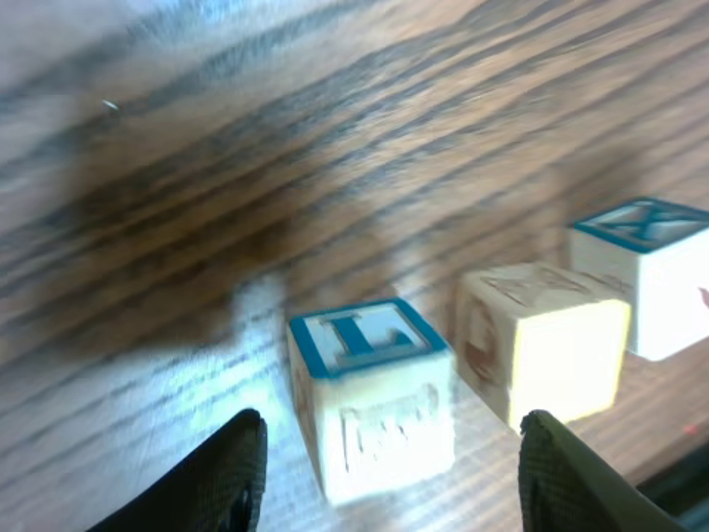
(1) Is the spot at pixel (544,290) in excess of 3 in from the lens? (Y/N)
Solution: Y
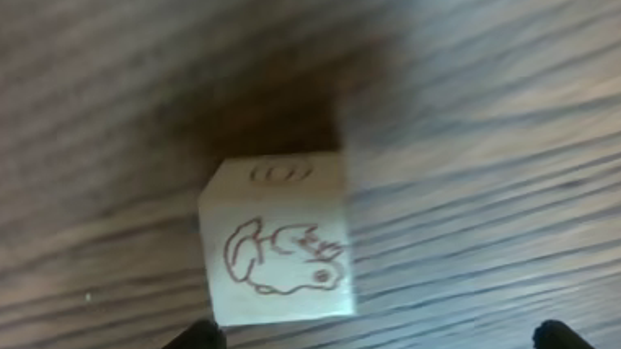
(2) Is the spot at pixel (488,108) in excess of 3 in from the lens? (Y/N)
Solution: Y
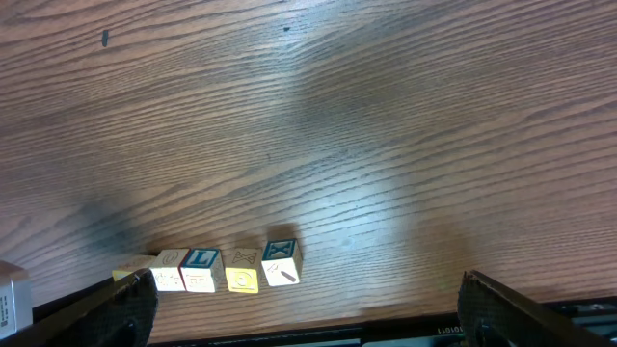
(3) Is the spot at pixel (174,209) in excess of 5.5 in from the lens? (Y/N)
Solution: Y
